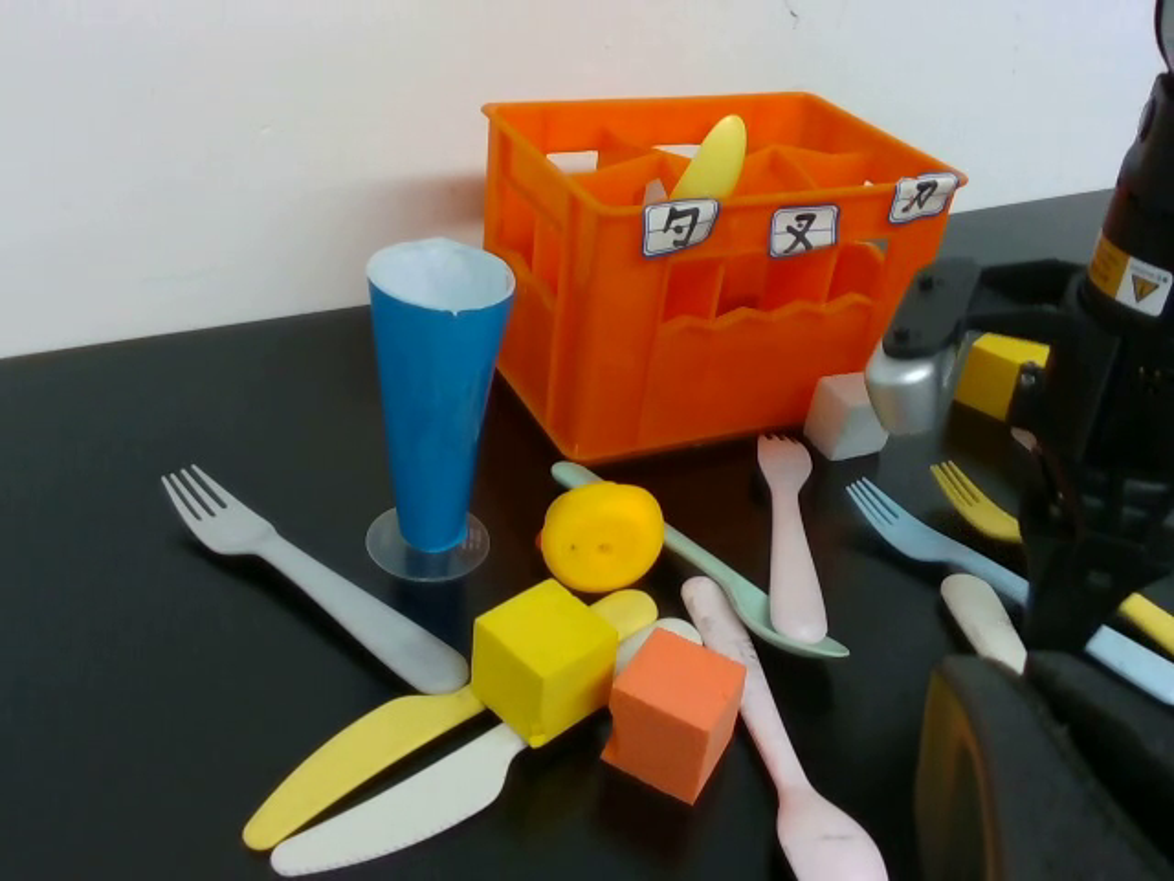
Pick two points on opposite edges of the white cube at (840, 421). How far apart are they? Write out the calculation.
Physical size ≈ 4.2 cm
Opposite edges: (823, 379), (855, 455)
Size in pixels = √((855 - 823)² + (455 - 379)²) = 82 px
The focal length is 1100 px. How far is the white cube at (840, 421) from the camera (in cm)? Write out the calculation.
Distance = focal length × physical size / size in pixels = 1100 × 4.2 / 82 = 56.3 cm
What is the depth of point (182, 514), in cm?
45.9
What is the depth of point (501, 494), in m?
0.511
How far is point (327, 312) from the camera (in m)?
0.630
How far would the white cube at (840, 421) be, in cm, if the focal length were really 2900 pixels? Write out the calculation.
Distance = focal length × physical size / size in pixels = 2900 × 4.2 / 82 = 148.5 cm
